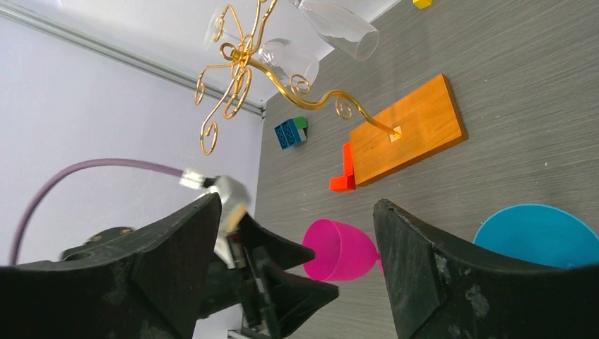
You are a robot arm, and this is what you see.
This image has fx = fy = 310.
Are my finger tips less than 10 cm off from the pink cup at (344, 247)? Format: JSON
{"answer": false}
